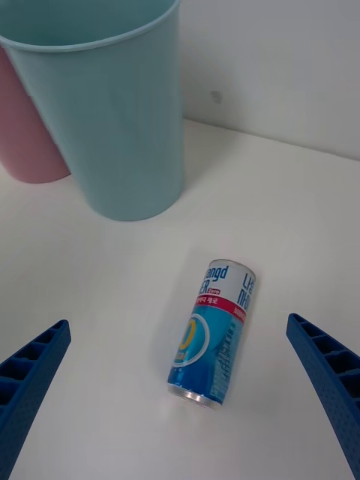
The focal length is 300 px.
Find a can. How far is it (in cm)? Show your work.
Position in the image: (211, 333)
Edges: (192, 400), (238, 262)
Size in pixels = √((238 - 192)² + (400 - 262)²) = 145 px
True size ≈ 13.6 cm
Distance from the camera = focal length × true size / size in pixels = 300 × 13.6 / 145 = 28.1 cm
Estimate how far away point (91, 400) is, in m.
0.289
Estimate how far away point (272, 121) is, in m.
0.453
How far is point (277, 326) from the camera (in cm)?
31.6
